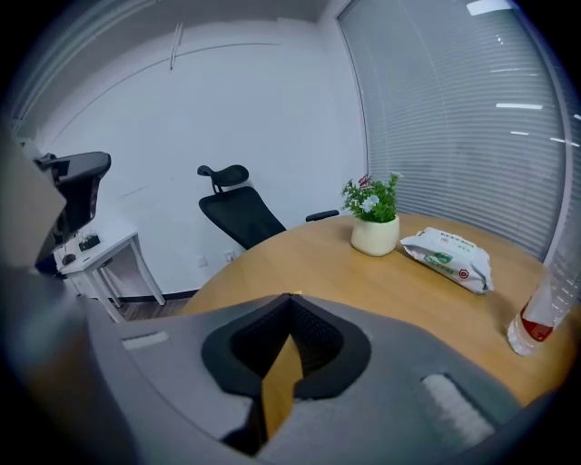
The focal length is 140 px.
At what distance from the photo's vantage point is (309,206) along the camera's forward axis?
3.608 ft

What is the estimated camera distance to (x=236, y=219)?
67.7 cm

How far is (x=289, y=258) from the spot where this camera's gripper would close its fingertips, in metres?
0.216

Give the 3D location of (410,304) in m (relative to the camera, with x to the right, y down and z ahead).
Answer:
(0.177, 0.110, 0.152)

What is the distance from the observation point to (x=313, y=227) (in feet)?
1.637

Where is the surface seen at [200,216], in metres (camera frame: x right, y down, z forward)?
(-0.689, -0.106, 0.913)

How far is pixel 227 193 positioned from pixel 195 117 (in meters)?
0.626

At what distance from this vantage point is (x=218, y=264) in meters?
1.084

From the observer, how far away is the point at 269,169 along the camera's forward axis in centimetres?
92.5

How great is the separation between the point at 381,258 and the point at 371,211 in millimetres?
109

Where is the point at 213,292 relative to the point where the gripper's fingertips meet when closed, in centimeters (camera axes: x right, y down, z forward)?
(-14.3, 6.7, 12.3)

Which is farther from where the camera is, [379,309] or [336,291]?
[336,291]

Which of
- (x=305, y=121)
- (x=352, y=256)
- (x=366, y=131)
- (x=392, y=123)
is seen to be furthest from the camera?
(x=305, y=121)

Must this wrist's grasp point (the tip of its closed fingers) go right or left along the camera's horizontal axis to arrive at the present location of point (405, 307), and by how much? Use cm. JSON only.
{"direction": "right", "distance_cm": 17.2}

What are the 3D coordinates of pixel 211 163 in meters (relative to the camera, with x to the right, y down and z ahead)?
(-0.556, -0.458, 0.807)

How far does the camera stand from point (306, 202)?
1.082 metres

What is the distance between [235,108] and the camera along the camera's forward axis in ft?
2.332

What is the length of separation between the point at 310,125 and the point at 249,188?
66.2cm

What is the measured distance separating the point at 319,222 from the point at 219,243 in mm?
854

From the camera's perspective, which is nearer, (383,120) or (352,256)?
(352,256)

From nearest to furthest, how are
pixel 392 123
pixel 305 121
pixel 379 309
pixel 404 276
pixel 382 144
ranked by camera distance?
pixel 379 309 < pixel 404 276 < pixel 392 123 < pixel 382 144 < pixel 305 121

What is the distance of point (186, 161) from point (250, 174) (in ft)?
1.534

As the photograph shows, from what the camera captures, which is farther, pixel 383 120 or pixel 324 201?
pixel 324 201

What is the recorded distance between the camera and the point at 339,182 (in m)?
1.093

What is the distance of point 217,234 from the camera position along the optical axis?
0.997 m

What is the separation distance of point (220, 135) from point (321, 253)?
0.991 metres

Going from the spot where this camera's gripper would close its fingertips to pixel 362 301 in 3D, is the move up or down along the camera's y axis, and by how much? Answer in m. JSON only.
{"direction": "down", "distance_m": 0.055}
